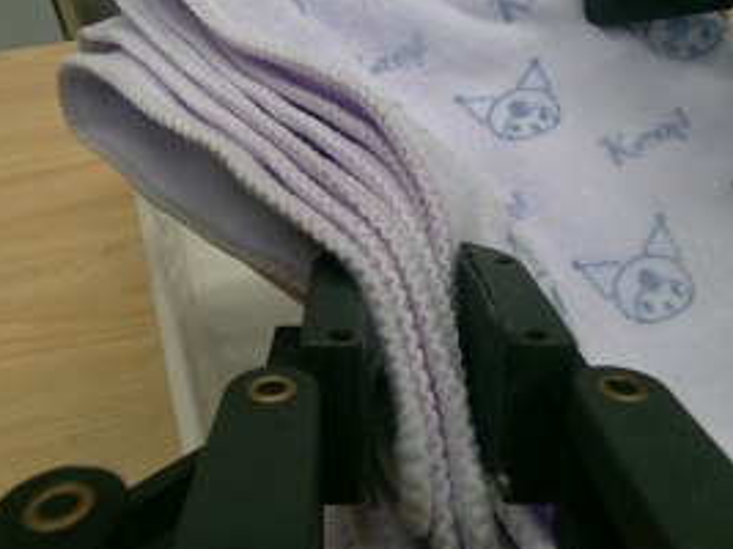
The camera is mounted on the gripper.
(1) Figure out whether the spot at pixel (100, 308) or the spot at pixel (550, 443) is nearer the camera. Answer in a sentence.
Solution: Weighing the spot at pixel (550, 443) against the spot at pixel (100, 308) for camera distance, the nearer is the spot at pixel (550, 443).
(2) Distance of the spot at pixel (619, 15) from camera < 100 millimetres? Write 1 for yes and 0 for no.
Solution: 0
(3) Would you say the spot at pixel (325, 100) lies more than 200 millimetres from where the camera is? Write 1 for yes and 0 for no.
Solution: 0
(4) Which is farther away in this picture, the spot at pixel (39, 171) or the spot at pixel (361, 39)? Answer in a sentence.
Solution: Checking the spot at pixel (39, 171) against the spot at pixel (361, 39), the farther from the camera turns out to be the spot at pixel (39, 171).
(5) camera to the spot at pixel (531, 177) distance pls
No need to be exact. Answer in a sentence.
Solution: The distance between the lens and the spot at pixel (531, 177) is 173 millimetres.
